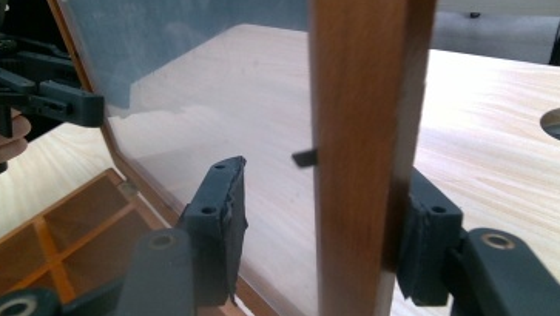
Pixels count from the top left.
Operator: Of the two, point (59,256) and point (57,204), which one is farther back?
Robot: Point (57,204)
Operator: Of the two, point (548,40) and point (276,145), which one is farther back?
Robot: Point (548,40)
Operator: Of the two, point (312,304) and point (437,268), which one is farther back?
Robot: Point (312,304)
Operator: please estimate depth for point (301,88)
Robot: 6.4 centimeters
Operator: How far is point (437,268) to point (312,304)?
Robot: 3.7 centimeters
